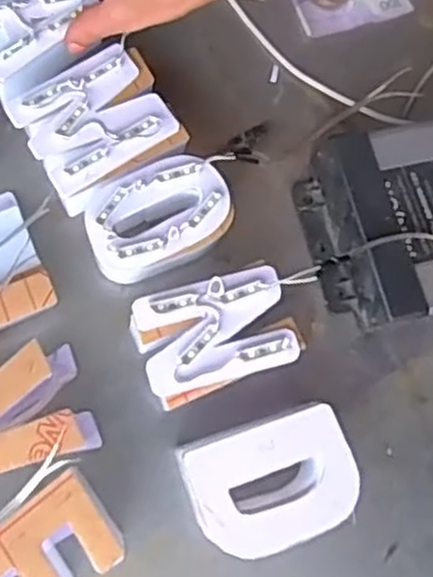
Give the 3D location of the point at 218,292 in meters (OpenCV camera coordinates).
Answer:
(0.000, 0.000, 0.416)

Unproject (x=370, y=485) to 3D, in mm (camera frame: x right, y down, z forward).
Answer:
(83, 104, 460)

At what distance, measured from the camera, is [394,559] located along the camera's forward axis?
454mm

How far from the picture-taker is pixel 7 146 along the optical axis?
471 mm

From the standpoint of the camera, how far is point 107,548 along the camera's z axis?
39.7 cm

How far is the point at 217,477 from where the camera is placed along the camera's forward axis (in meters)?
0.407

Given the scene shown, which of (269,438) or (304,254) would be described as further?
(304,254)

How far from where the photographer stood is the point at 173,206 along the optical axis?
1.389ft

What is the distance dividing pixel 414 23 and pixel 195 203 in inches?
8.88

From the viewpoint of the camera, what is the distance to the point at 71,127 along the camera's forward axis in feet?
1.382

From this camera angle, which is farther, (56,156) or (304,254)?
(304,254)

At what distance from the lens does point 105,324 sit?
1.550ft

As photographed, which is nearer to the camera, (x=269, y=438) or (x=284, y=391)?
(x=269, y=438)

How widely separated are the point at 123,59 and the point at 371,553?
309mm

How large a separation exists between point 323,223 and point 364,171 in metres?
0.053

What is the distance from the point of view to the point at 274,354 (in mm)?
419

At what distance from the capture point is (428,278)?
43.8 centimetres

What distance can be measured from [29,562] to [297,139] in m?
0.289

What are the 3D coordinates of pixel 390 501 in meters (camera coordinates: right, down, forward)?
(0.093, 0.111, 0.460)

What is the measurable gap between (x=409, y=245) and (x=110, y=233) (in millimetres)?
169

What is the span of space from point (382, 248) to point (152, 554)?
211 mm
